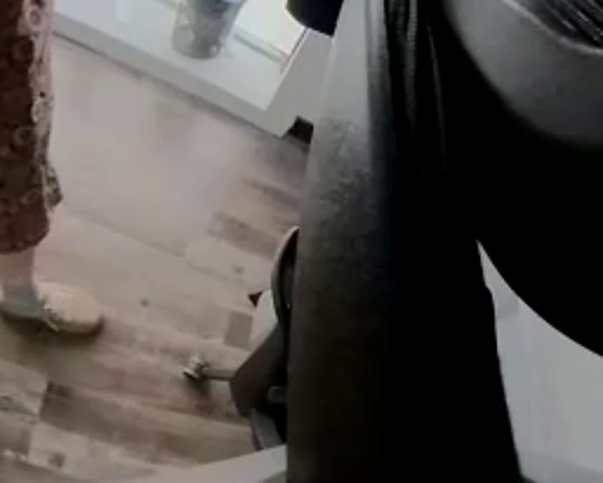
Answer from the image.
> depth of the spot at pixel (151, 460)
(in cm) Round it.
~78cm
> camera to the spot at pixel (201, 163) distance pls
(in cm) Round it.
~122cm
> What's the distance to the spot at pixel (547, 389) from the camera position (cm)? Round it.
~38cm
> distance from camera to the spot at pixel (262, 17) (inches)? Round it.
~54in
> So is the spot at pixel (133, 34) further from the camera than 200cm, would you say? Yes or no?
no
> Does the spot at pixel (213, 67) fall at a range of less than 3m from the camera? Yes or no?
yes
